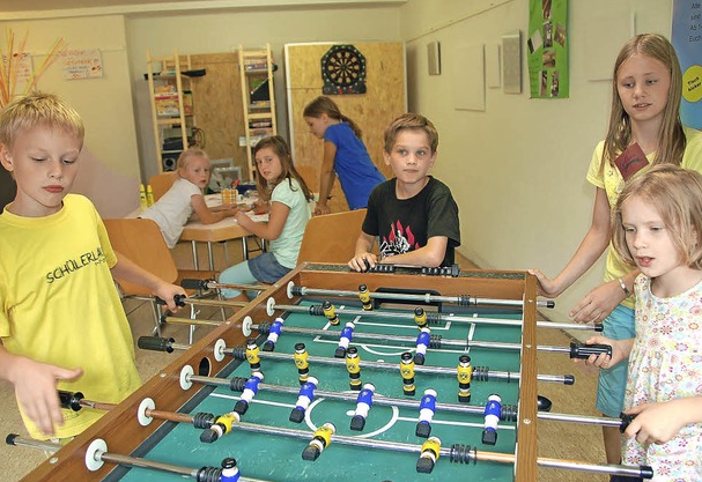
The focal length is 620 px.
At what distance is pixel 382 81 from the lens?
6602 millimetres

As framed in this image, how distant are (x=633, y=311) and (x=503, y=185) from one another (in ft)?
8.81

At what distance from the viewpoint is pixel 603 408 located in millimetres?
1831

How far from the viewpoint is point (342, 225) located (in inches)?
116

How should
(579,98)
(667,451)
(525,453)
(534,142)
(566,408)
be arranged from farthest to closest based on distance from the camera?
(534,142) → (579,98) → (566,408) → (667,451) → (525,453)

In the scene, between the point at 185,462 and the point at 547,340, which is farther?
the point at 547,340

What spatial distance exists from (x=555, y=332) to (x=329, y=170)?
174 centimetres

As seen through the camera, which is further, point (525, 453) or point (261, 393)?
point (261, 393)

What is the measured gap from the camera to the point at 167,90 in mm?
6697

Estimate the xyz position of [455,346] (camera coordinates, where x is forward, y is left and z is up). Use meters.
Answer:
(1.57, -0.27, -0.27)

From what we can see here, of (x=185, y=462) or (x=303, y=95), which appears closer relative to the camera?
(x=185, y=462)

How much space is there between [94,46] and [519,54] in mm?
5085

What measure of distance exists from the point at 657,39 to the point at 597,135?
1404 millimetres

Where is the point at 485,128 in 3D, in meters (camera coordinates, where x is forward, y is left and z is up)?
(4.61, -1.00, 0.84)

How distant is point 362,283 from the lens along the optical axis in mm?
1906

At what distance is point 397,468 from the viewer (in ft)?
3.56

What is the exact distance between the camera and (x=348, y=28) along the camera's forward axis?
728cm

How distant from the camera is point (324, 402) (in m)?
1.32

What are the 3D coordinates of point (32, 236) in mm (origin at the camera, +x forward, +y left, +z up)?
(1487, 770, 11)

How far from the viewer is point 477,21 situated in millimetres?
4564

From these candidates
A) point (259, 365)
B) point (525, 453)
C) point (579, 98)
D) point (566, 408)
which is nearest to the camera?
point (525, 453)

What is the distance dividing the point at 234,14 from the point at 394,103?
222 centimetres

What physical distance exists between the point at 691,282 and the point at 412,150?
1120 mm
